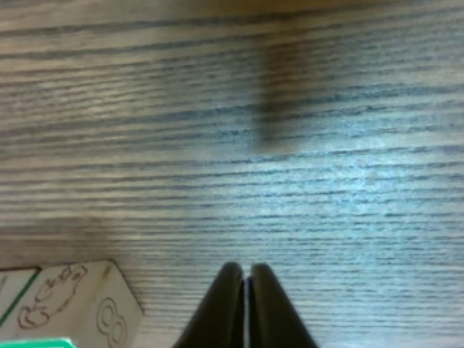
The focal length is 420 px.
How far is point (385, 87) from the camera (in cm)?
10.1
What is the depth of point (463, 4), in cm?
9.0
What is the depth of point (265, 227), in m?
0.13
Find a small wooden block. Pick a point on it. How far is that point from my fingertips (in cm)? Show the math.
Where the fingertips would meet: at (243, 286), depth ≈ 9.5 cm
Small wooden block: at (69, 327), depth ≈ 12.3 cm
Ahead = object depth − fingertip depth = 12.3 − 9.5 = 2.8 cm
Right of the fingertips ≈ -5.1 cm
Down from the fingertips ≈ 2.3 cm
Straight-line distance = √(ahead² + right² + down²) = √(2.8² + (-5.1)² + 2.3²) = 6.3 cm
